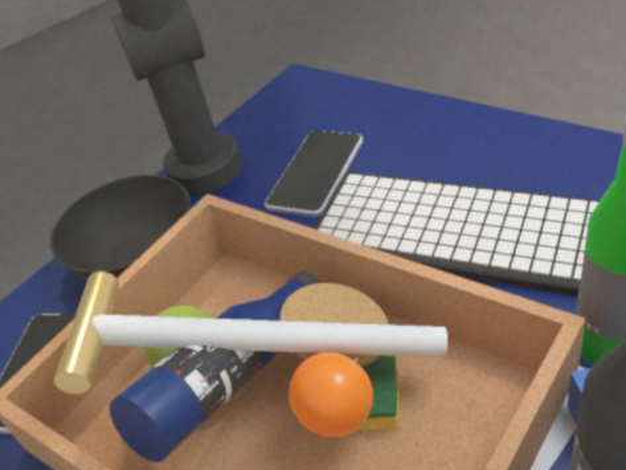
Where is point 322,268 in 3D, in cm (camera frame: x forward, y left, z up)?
(69.0, -0.9, -3.3)

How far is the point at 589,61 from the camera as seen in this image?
206.2 centimetres

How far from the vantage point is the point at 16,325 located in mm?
763

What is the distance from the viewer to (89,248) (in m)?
0.82

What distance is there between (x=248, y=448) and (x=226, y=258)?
245 mm

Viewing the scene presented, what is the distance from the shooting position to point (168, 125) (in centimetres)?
83.7

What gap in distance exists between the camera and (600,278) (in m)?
0.54

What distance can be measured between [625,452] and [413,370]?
0.937 ft

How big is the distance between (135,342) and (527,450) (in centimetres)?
31.0

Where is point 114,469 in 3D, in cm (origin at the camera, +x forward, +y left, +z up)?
(59.9, 17.4, -20.5)

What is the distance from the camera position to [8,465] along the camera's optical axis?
2.055 feet

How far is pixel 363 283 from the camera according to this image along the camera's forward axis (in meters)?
0.67

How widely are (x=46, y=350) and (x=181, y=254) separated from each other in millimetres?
169

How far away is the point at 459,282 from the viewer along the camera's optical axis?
23.37 inches

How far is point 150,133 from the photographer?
2.21 m

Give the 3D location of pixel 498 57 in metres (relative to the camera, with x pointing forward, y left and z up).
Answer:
(2.167, -0.566, 0.541)
